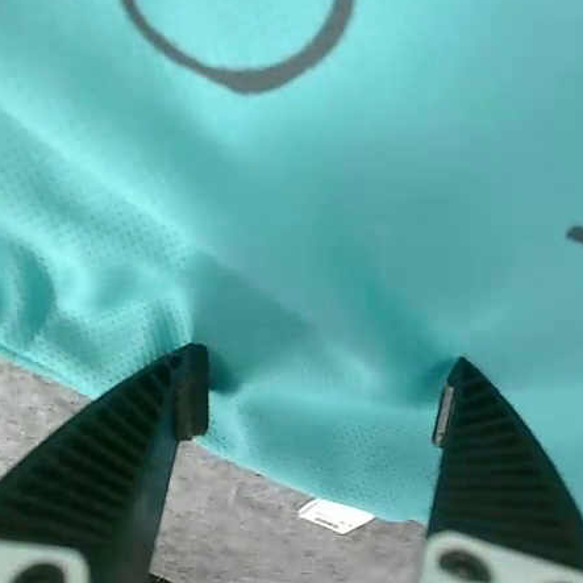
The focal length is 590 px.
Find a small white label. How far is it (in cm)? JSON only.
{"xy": [338, 517], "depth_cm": 18.6}
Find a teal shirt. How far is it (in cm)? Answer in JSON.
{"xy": [350, 171], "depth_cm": 9.0}
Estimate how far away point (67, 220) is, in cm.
10.1
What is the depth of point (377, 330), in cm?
11.1
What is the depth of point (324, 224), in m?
0.097
